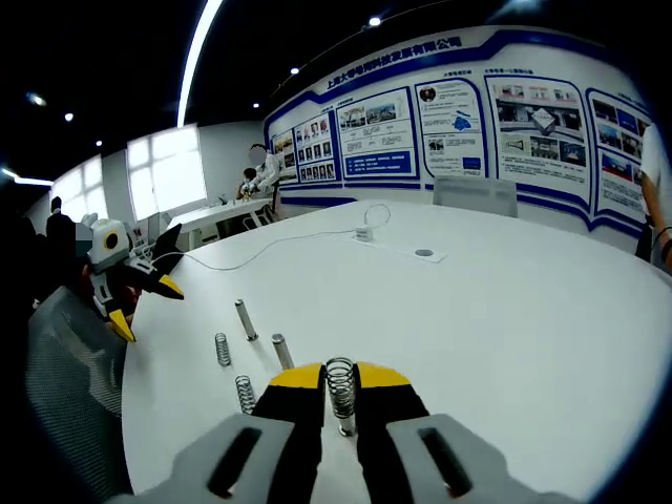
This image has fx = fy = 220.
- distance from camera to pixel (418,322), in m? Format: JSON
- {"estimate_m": 0.260}
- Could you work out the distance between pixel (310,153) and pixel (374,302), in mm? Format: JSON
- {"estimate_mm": 3604}
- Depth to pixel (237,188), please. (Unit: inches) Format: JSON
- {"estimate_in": 169.5}
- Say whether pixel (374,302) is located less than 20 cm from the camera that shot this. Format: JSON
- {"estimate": false}
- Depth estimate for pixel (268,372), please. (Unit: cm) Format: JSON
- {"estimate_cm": 20.8}
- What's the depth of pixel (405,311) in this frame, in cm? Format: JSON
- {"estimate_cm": 28.6}
